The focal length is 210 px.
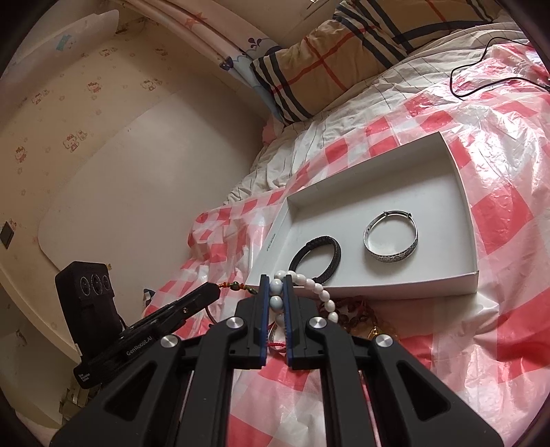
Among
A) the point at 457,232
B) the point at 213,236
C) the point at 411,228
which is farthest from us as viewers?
the point at 213,236

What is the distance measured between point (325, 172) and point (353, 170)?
0.562ft

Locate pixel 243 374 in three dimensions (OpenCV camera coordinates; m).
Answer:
(-0.037, 0.160, 0.194)

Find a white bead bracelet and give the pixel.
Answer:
[321, 292]

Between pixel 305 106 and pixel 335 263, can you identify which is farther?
pixel 305 106

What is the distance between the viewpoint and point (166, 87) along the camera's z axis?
0.857m

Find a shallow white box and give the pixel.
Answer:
(461, 279)

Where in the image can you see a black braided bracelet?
[335, 254]

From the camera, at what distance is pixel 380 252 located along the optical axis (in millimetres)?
201

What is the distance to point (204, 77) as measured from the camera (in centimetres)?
100.9

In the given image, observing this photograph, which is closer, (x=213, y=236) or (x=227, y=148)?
(x=213, y=236)

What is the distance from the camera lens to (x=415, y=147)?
0.674 ft

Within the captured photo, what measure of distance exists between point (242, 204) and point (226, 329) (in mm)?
655

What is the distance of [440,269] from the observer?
0.454 feet

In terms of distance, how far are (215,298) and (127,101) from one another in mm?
1130

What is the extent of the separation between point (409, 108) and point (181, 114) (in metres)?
1.016

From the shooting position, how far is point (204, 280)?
1.689 ft

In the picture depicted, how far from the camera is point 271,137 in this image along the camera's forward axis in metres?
0.955

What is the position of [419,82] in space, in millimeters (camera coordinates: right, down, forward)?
(372, -385, 347)

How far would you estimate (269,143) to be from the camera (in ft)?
3.238

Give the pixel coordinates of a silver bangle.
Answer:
(392, 237)
